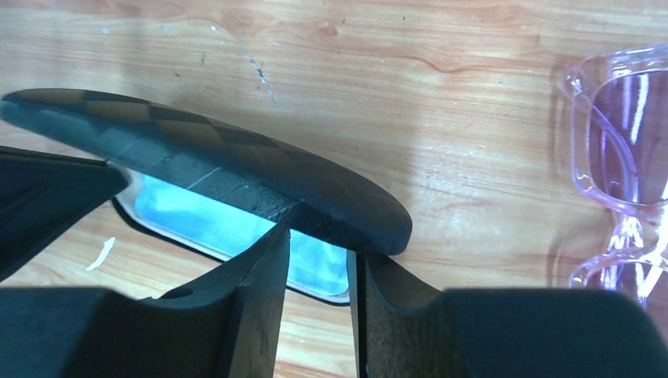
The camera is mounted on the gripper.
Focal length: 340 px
(1) So how far is the white scrap at pixel [102, 255] from the light blue cloth at pixel [205, 220]? Reply in plain English.
Solution: Going straight from the white scrap at pixel [102, 255] to the light blue cloth at pixel [205, 220] covers 8.6 cm.
(2) So how far is the sunglasses at pixel [622, 142] from pixel [238, 77]? Reply in plain English.
Solution: Going straight from the sunglasses at pixel [622, 142] to pixel [238, 77] covers 19.0 cm.
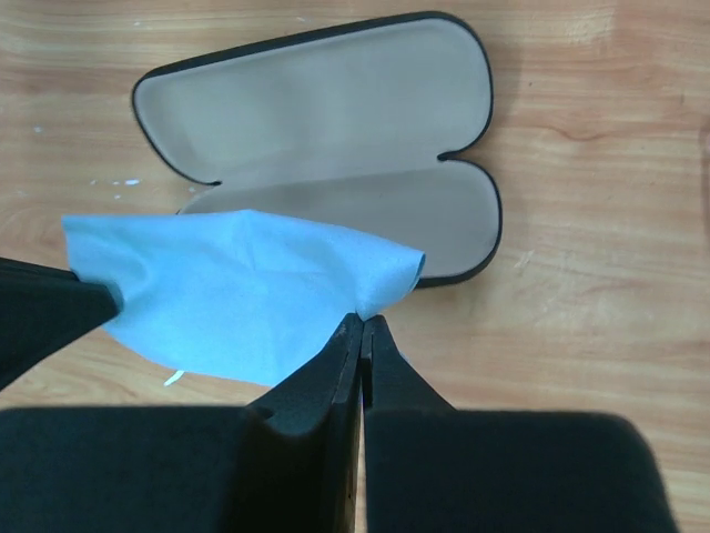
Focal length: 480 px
(3) So how far is pixel [124, 270] from pixel [459, 152]? Reply in plain English.
Solution: Going straight from pixel [124, 270] to pixel [459, 152] covers 14.6 cm.
(4) So how far is pixel [342, 269] from pixel [416, 274]? Reply in plain English.
Solution: Going straight from pixel [342, 269] to pixel [416, 274] covers 2.4 cm.
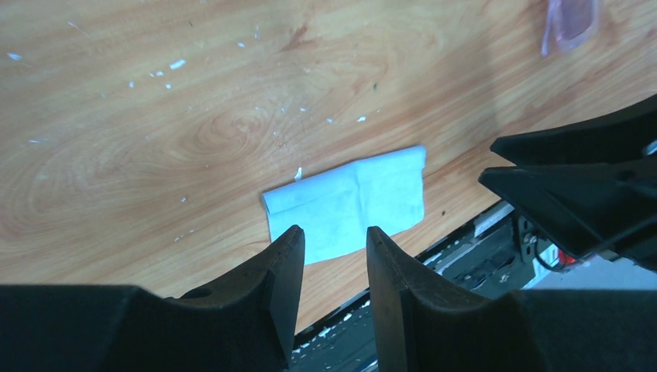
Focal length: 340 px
(5) So how far is the sunglasses at pixel [572, 22] from the light blue cloth at pixel [349, 203]? Reply in plain English.
Solution: Going straight from the sunglasses at pixel [572, 22] to the light blue cloth at pixel [349, 203] covers 27.3 cm.
(6) So how far is pixel [393, 88] from pixel [353, 162]? Reply in plain English.
Solution: Going straight from pixel [393, 88] to pixel [353, 162] covers 6.4 cm.
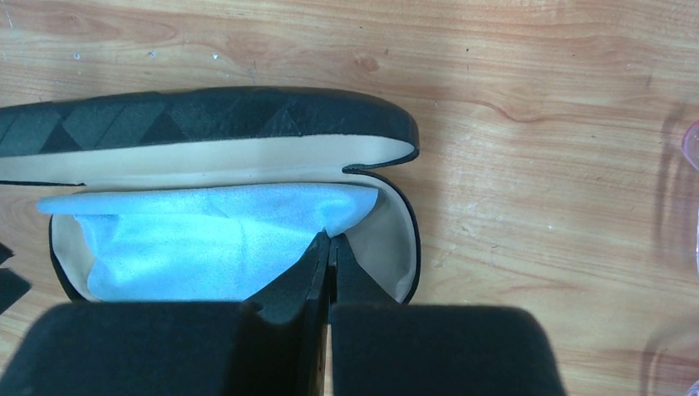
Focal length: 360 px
(7) So how far is pixel [410, 243] from the light blue cloth at pixel [205, 240]? Reply in plain English.
Solution: Going straight from pixel [410, 243] to the light blue cloth at pixel [205, 240] covers 8.8 cm.
(8) So how far is pixel [283, 254] from the case at pixel [248, 115]? Reply in plain English.
Solution: Going straight from pixel [283, 254] to the case at pixel [248, 115] covers 7.3 cm.
